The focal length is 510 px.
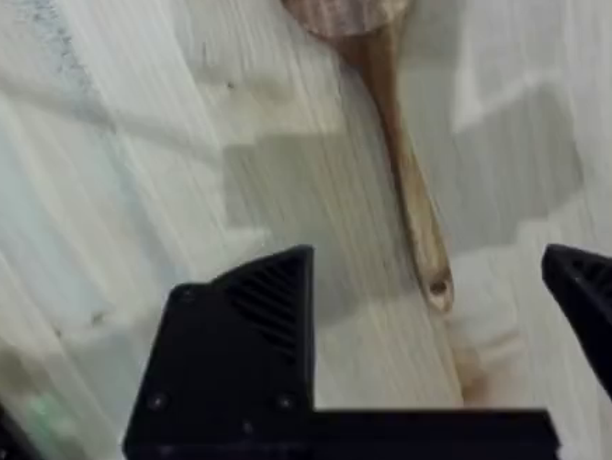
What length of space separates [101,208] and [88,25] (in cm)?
9.3

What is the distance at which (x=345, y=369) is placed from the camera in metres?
0.333

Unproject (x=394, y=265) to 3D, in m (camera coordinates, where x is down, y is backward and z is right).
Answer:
(0.021, -0.305, 0.053)

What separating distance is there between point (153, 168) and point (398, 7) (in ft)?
0.485

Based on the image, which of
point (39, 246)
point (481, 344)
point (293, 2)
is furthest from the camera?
point (481, 344)

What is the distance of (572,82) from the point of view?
0.269 metres

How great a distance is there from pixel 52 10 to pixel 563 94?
0.260 metres

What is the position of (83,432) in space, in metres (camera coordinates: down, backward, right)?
(0.135, -0.341, -0.148)

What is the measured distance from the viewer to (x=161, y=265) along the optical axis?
11.64 inches

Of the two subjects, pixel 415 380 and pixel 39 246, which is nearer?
pixel 39 246

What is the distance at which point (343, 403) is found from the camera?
34.4cm

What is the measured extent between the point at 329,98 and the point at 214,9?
0.070 m

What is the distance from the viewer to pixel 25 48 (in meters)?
0.246

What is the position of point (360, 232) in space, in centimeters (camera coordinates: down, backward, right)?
(0.1, -29.5, 3.2)

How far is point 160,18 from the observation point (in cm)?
24.4

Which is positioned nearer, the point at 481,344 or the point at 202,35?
the point at 202,35

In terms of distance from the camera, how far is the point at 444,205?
0.291 m

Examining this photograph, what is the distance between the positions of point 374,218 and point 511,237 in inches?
3.35

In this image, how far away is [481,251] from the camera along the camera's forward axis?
0.305 metres

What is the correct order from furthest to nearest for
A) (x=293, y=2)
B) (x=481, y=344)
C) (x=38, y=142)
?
(x=481, y=344) > (x=38, y=142) > (x=293, y=2)

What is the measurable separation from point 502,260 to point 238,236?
0.159m

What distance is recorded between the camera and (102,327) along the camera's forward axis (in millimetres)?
310
